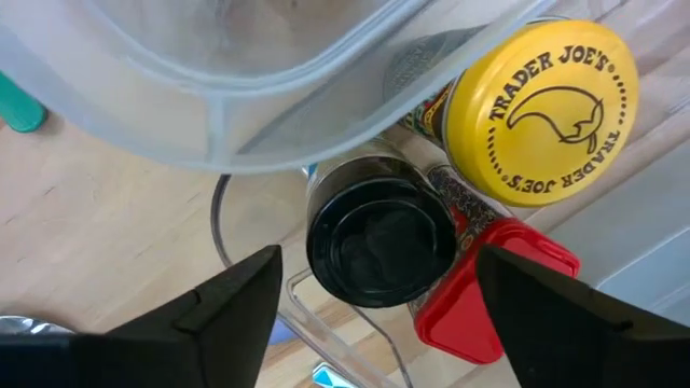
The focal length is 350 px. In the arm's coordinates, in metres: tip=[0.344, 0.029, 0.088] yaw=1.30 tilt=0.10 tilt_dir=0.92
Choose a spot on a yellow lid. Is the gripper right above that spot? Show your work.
Yellow lid: at (539, 111)
Going straight down, the gripper lands at: (380, 258)
Offset right in the image ≈ 0.038 m
Offset up in the image ≈ 0.046 m
Image right, in the arm's axes = (cos(yaw), sin(yaw)) = (cos(1.30), sin(1.30)) = (0.267, 0.964)
Image up, in the arm's axes = (-sin(yaw), cos(yaw)) = (-0.964, 0.267)
Move = offset right * image right + offset up * image up = 0.038 * (0.267, 0.964) + 0.046 * (-0.964, 0.267) = (-0.034, 0.049) m
New position = tip + move = (0.344, 0.029) + (-0.034, 0.049) = (0.310, 0.078) m
Length of the move = sqrt((-0.034)^2 + 0.049^2) = 0.060 m
Lined up (within 0.02 m)? 0.060 >= 0.02, so no
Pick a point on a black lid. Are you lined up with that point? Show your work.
Black lid: at (380, 245)
Going straight down, the gripper lands at: (380, 258)
Offset right in the image ≈ -0.001 m
Offset up in the image ≈ 0.007 m
Image right, in the arm's axes = (cos(yaw), sin(yaw)) = (cos(1.30), sin(1.30)) = (0.267, 0.964)
Image up, in the arm's axes = (-sin(yaw), cos(yaw)) = (-0.964, 0.267)
Move = offset right * image right + offset up * image up = -0.001 * (0.267, 0.964) + 0.007 * (-0.964, 0.267) = (-0.007, 0.001) m
New position = tip + move = (0.344, 0.029) + (-0.007, 0.001) = (0.337, 0.030) m
Length of the move = sqrt((-0.007)^2 + 0.001^2) = 0.007 m
Lined up (within 0.02 m)? 0.007 < 0.02, so yes
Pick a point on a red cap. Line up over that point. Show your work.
Red cap: at (458, 317)
Going straight down, the gripper lands at: (380, 258)
Offset right in the image ≈ 0.040 m
Offset up in the image ≈ -0.048 m
Image right, in the arm's axes = (cos(yaw), sin(yaw)) = (cos(1.30), sin(1.30)) = (0.267, 0.964)
Image up, in the arm's axes = (-sin(yaw), cos(yaw)) = (-0.964, 0.267)
Move = offset right * image right + offset up * image up = 0.040 * (0.267, 0.964) + (-0.048) * (-0.964, 0.267) = (0.057, 0.026) m
New position = tip + move = (0.344, 0.029) + (0.057, 0.026) = (0.401, 0.055) m
Length of the move = sqrt(0.057^2 + 0.026^2) = 0.063 m
Lined up before the move (within 0.02 m)? 0.063 >= 0.02, so no
